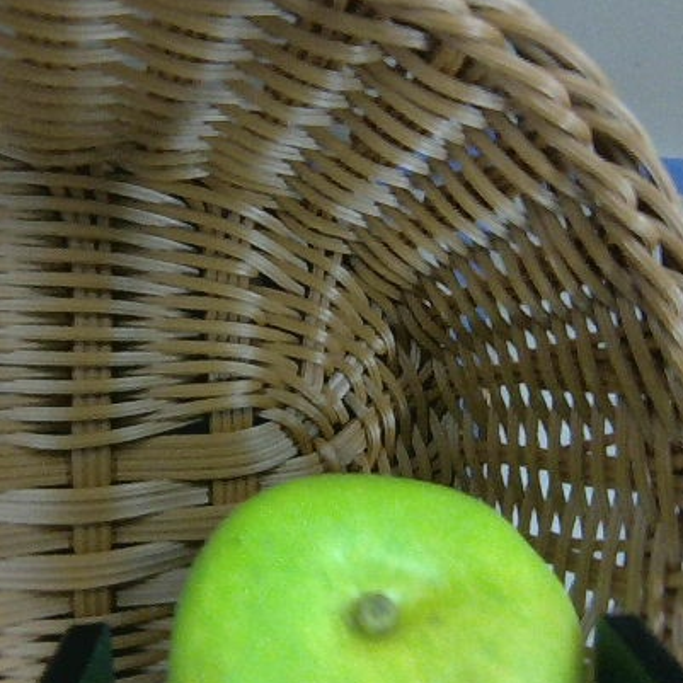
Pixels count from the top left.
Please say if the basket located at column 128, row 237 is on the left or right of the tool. left
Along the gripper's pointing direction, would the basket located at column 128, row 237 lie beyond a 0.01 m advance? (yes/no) yes
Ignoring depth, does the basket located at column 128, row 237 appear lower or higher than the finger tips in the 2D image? higher
